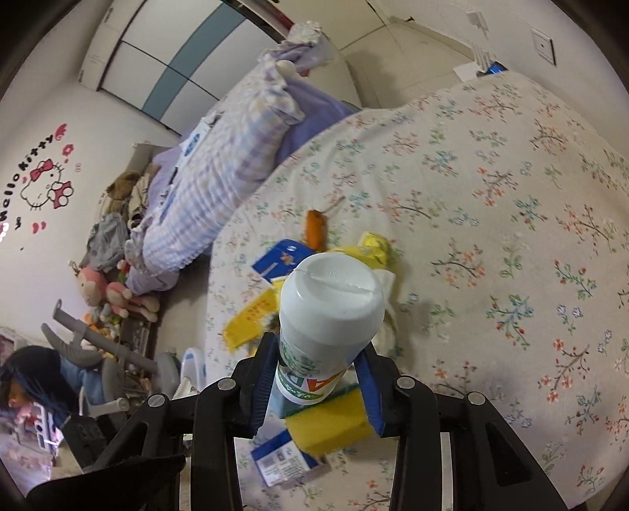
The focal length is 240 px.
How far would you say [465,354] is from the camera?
0.176 m

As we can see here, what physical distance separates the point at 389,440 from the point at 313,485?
11.5 centimetres

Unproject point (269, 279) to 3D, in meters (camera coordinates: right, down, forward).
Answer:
(-0.062, 0.004, 0.312)

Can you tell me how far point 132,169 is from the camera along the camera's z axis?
158.9cm

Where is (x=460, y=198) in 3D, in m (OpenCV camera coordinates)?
(0.158, -0.086, 0.223)

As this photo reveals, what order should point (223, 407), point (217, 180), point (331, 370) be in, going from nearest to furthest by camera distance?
point (223, 407) < point (331, 370) < point (217, 180)

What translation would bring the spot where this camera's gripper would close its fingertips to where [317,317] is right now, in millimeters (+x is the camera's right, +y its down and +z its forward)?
(-1, -24, -53)

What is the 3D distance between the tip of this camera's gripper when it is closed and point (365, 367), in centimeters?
4.2

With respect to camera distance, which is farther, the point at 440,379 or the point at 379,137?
the point at 379,137

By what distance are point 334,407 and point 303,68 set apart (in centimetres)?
68.2

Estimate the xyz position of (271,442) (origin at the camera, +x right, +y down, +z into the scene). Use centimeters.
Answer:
(-5.4, 19.5, 23.5)

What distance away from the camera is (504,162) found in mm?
193

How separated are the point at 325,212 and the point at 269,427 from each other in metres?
0.309

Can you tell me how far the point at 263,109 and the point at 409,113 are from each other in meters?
0.261

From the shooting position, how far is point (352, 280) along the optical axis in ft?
0.274

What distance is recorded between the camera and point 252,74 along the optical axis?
3.418ft

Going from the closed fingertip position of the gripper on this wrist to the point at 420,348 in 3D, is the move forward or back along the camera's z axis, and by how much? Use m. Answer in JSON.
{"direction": "forward", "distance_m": 0.073}

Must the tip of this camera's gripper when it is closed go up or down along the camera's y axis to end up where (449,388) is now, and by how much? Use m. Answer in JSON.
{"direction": "down", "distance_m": 0.061}

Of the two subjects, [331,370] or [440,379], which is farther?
[440,379]

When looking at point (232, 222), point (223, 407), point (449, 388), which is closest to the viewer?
point (223, 407)

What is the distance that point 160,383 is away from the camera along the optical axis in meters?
1.046

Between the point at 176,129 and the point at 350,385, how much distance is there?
317.3 cm

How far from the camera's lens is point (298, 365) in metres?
0.098

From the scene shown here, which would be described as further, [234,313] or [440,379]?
[234,313]

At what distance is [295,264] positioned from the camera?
1.002 feet

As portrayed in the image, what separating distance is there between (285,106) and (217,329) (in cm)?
43.6

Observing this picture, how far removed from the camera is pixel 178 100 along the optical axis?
1771mm
